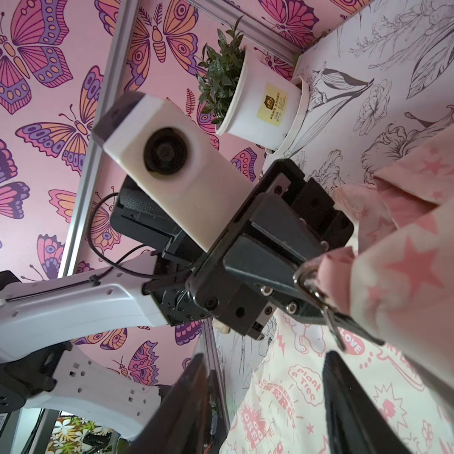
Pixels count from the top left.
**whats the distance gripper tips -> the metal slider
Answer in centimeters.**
3.9 centimeters.

